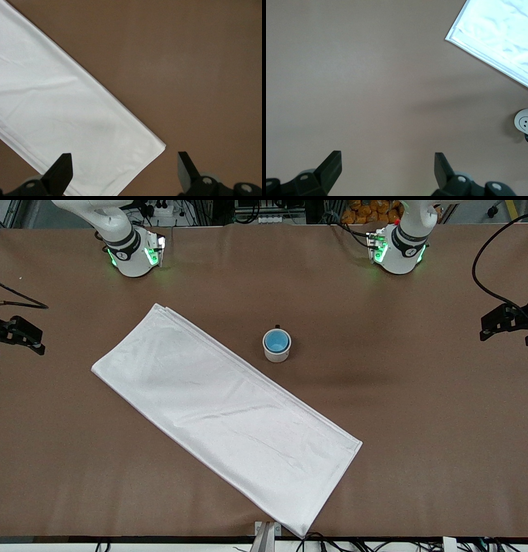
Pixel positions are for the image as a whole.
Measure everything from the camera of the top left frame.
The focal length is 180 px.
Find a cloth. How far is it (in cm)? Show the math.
Pixel: (58, 103)
Edge pixels: (7, 144), (79, 65)
Span in pixels = √((79 − 7)² + (144 − 65)²) = 107 px
True span ≈ 36.1 cm
Distance = focal length × true span / span in pixels = 180 × 36.1 / 107 = 60.7 cm
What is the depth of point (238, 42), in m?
0.575
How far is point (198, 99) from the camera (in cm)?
58.2
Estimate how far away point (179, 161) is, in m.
0.141
